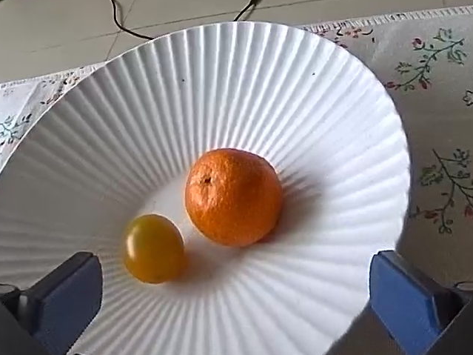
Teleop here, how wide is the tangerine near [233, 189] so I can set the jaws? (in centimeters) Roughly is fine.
4
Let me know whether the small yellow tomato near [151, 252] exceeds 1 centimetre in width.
yes
